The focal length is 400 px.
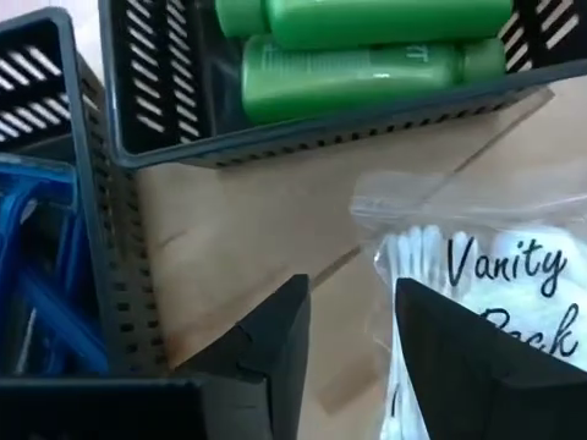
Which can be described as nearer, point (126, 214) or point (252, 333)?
point (252, 333)

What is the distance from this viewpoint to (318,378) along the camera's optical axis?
0.512ft

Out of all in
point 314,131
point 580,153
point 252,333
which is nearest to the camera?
point 252,333

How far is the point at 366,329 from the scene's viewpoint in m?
0.16

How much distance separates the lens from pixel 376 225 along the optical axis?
162mm

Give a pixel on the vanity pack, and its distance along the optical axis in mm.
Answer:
[498,300], 126 mm

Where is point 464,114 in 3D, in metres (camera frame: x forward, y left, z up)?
(0.158, -0.070, 0.043)

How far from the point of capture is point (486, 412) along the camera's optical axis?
0.06 m

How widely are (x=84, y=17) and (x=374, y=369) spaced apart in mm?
218

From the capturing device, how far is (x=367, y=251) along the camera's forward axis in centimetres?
16.1

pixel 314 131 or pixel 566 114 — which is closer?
pixel 314 131

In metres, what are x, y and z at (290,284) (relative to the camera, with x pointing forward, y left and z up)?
(0.101, 0.001, -0.016)

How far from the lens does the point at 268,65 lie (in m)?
0.15

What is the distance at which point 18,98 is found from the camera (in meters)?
0.17

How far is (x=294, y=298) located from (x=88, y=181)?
8.1 cm

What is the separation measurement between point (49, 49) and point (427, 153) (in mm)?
151

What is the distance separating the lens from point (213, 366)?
0.06 m

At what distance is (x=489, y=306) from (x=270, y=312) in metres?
0.08
